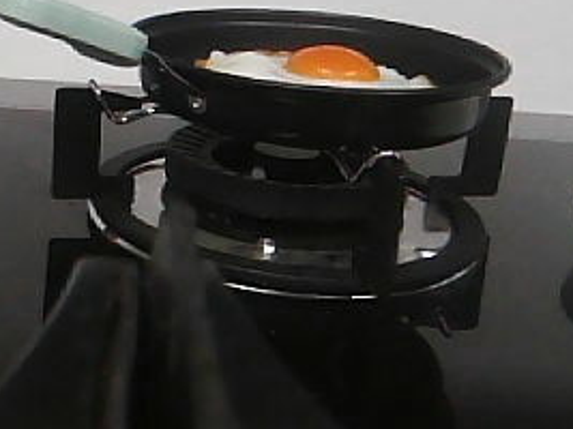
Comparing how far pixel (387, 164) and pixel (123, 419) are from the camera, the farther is pixel (387, 164).
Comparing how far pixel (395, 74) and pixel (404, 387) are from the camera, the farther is pixel (395, 74).
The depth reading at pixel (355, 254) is 43.4 centimeters.
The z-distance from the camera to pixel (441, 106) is 40.6 centimeters.
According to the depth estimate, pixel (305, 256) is 43.4 centimeters from the camera.
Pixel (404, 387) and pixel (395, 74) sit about 17.1 centimeters from each other.
